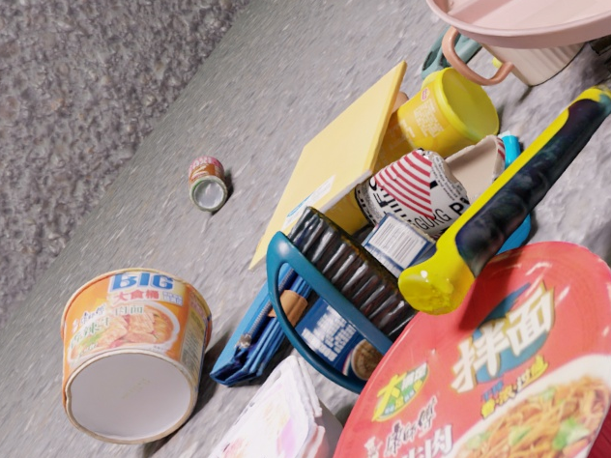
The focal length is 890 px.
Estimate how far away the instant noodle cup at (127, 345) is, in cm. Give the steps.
Opposite edges: (136, 268), (136, 444)
Physical size ~ 17.3 cm
Apparent size = 444 - 268 = 176 px
Distance = focal length * physical size / apparent size = 890 * 17.3 / 176 = 87.5 cm
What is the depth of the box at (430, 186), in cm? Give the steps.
Opposite edges: (369, 222), (503, 141)
Physical size ~ 11.8 cm
Apparent size = sqrt((503 - 369)**2 + (222 - 141)**2) = 157 px
Distance = focal length * physical size / apparent size = 890 * 11.8 / 157 = 66.9 cm
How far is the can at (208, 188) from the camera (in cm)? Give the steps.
Opposite edges: (209, 155), (209, 212)
Physical size ~ 9.1 cm
Apparent size = 212 - 155 = 57 px
Distance = focal length * physical size / apparent size = 890 * 9.1 / 57 = 142.1 cm
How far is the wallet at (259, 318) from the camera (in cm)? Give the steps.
Opposite edges: (297, 274), (226, 386)
Physical size ~ 12.3 cm
Apparent size = sqrt((297 - 226)**2 + (386 - 274)**2) = 133 px
Distance = focal length * physical size / apparent size = 890 * 12.3 / 133 = 82.3 cm
